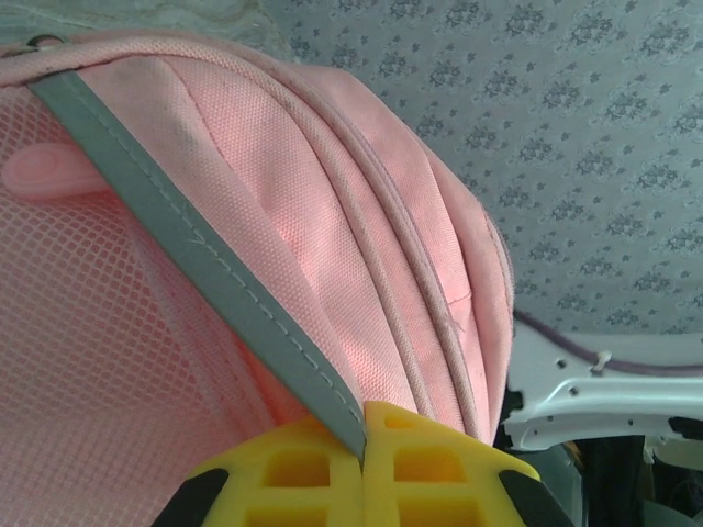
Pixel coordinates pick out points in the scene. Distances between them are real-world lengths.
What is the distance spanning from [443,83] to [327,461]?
27.53 inches

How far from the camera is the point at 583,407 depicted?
283 mm

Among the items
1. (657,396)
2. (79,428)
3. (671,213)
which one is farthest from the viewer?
(671,213)

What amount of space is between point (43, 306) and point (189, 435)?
4.3 centimetres

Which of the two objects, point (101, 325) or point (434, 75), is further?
point (434, 75)

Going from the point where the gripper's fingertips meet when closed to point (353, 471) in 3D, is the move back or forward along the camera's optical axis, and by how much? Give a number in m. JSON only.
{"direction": "back", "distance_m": 0.030}

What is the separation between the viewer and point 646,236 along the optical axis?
0.673m

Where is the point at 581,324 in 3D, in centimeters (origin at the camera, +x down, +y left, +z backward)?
(11.3, -42.2, -80.4)

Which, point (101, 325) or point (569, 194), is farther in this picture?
point (569, 194)

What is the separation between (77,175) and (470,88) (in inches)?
26.17

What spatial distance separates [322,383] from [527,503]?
3.5 cm

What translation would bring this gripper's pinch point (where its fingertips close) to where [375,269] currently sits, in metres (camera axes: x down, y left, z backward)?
(-0.034, -0.004, -0.027)

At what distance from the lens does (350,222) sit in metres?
0.120

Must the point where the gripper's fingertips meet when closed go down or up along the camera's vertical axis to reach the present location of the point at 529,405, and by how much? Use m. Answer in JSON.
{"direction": "down", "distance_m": 0.055}

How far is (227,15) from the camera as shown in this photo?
586mm

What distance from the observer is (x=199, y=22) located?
54.4cm

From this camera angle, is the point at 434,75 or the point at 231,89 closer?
the point at 231,89

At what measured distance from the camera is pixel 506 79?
0.636 metres

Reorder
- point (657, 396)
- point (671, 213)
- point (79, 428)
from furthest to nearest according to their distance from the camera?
point (671, 213) → point (657, 396) → point (79, 428)

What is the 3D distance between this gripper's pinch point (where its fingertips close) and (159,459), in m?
0.047

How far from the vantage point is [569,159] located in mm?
659

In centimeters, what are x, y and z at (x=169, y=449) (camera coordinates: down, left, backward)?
(4.2, 4.2, -9.7)

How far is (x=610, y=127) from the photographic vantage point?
615mm

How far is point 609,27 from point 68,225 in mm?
674

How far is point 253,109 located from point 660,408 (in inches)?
12.32

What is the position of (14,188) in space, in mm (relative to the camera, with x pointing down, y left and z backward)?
(-17, 76, -94)

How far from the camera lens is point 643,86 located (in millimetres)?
573
